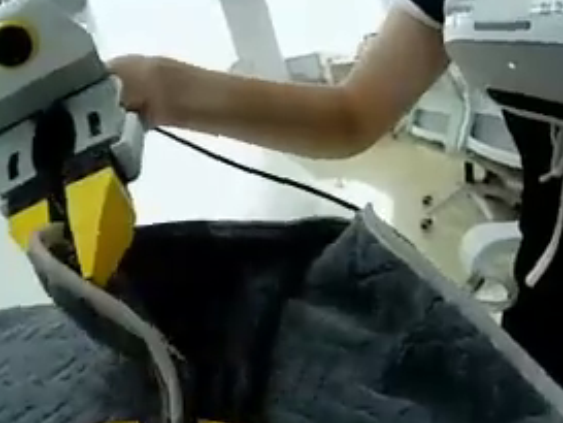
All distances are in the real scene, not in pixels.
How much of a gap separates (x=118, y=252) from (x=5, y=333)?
0.600 ft

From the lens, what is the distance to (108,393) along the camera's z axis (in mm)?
196

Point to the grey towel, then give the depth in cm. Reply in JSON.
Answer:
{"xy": [401, 397], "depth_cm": 17.0}

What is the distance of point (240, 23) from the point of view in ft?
18.795

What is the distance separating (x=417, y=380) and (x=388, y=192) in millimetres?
2686

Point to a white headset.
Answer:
(555,36)

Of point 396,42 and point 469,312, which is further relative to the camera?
point 396,42

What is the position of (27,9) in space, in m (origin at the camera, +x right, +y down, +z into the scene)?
(-0.124, -0.109, 0.182)

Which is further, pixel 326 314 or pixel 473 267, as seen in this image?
pixel 473 267

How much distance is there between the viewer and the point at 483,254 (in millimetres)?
566

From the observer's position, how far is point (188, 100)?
323mm

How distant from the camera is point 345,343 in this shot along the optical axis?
0.199m

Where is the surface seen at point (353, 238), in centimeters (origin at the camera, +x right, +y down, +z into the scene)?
(3.5, 1.2, 20.7)

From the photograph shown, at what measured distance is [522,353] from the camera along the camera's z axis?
0.482 feet

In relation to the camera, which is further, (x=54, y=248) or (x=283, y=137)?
(x=283, y=137)

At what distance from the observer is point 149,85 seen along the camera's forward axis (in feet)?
0.967

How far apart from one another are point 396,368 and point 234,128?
24.2cm

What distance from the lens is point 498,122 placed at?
136.3 cm

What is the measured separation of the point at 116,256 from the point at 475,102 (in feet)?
5.241
